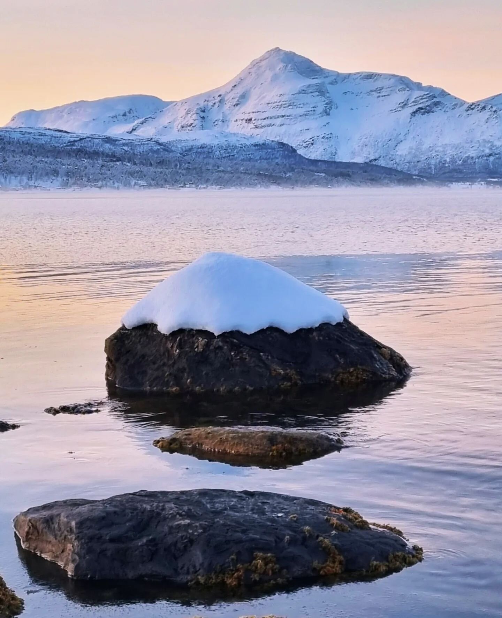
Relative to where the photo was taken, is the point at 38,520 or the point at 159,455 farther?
the point at 159,455

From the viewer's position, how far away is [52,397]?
12.0m

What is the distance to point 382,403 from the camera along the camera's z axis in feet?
37.7

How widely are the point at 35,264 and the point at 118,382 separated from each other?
17.6 metres

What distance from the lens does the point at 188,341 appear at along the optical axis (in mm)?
12445

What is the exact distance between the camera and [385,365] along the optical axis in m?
12.8

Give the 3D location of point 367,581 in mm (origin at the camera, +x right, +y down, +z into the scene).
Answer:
(750, 1762, 6301)

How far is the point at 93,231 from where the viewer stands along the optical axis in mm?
47969

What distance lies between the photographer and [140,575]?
6363 millimetres

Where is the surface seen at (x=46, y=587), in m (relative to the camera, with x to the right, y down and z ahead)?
(-1.32, 1.81, 6.34)

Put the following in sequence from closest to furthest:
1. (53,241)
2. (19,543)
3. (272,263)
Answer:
(19,543), (272,263), (53,241)

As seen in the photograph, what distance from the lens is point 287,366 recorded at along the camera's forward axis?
1247 centimetres

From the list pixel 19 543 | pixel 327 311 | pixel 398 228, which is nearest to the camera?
pixel 19 543

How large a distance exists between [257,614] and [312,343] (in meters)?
7.00

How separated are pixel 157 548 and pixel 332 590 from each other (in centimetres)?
117

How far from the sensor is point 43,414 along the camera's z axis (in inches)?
440

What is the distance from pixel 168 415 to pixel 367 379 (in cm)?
282

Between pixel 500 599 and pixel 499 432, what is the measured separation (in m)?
3.95

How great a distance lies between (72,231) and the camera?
157 ft

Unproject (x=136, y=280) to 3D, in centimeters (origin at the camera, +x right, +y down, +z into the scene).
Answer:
(-287, -70, 2438)

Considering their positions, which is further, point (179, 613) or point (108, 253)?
point (108, 253)

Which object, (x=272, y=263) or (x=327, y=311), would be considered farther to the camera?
(x=272, y=263)

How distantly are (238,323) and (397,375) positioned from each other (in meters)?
2.20
